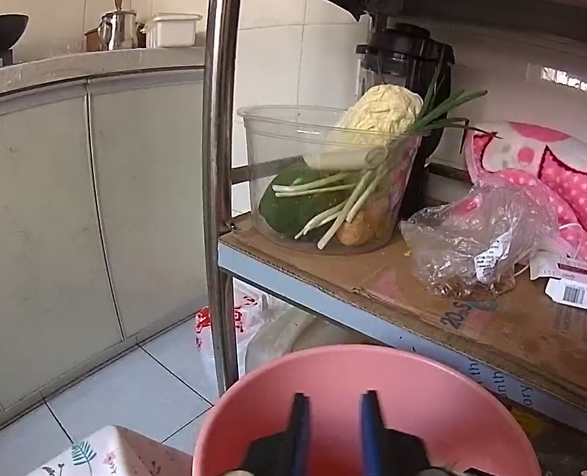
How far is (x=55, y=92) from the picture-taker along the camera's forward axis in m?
0.68

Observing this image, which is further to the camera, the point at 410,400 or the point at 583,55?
the point at 583,55

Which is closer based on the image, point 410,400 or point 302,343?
point 410,400

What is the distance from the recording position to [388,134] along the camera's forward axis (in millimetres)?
400

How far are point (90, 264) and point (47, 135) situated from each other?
0.32m

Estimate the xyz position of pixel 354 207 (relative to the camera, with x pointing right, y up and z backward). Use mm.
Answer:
(66, 34, -438)

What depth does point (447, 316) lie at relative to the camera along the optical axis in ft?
1.17

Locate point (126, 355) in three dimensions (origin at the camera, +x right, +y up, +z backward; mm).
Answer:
(-476, -310, -1029)

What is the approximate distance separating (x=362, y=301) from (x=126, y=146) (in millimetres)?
710

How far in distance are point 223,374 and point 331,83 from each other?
614 millimetres

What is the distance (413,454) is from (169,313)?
110.4cm

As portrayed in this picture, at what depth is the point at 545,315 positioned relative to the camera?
35.2cm

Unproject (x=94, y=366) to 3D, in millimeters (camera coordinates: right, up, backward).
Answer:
(-535, -313, -930)

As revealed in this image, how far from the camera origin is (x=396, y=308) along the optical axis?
37.6 centimetres

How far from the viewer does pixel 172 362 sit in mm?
1014

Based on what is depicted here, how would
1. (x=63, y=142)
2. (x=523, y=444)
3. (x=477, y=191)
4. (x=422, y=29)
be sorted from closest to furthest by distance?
(x=523, y=444) < (x=477, y=191) < (x=422, y=29) < (x=63, y=142)

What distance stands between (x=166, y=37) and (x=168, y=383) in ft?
2.76

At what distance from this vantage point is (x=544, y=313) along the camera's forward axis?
357 millimetres

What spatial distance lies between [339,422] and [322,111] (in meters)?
0.44

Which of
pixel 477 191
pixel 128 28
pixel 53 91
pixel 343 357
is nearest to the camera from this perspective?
pixel 343 357

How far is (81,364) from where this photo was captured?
35.41 inches

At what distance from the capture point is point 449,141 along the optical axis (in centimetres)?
65.5

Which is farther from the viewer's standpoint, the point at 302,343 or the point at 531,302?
the point at 302,343
